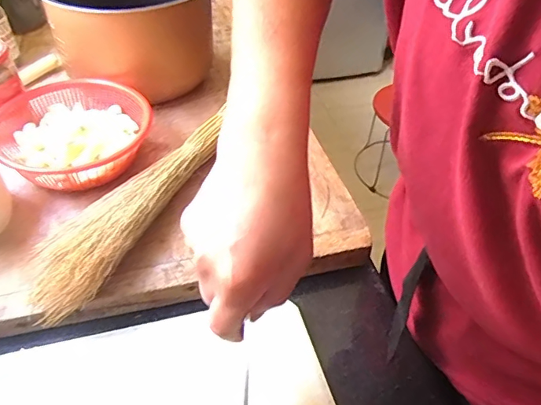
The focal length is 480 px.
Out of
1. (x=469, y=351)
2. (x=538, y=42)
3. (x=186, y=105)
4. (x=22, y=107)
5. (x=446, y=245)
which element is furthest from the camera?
(x=186, y=105)

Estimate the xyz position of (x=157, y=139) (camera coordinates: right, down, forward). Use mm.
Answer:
(-146, -82, 620)

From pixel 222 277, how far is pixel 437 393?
270mm

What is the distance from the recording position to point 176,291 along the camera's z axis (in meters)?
0.468

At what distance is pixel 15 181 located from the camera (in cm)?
53.3

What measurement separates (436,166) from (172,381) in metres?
0.294

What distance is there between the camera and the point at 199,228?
0.922ft

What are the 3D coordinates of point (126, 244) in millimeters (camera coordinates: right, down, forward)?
(-136, 40, 454)

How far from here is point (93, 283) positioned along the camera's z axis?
16.60 inches

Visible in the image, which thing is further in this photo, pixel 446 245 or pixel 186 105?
pixel 186 105

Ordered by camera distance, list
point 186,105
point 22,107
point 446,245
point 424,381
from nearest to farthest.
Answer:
point 446,245 → point 424,381 → point 22,107 → point 186,105

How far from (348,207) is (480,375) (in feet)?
0.770

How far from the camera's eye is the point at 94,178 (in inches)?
20.54

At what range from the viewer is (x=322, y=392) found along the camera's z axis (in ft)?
1.345

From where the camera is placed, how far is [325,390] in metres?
0.411

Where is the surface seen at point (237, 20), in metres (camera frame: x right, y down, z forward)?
(-0.021, -0.117, 0.309)

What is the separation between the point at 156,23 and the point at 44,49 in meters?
0.282

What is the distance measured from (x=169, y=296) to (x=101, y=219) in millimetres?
100

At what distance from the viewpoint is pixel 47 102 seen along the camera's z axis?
603 millimetres

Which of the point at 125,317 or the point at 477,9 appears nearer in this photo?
the point at 477,9

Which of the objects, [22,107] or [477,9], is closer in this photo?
[477,9]

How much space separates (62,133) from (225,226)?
1.259ft

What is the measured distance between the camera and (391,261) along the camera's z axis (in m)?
0.454
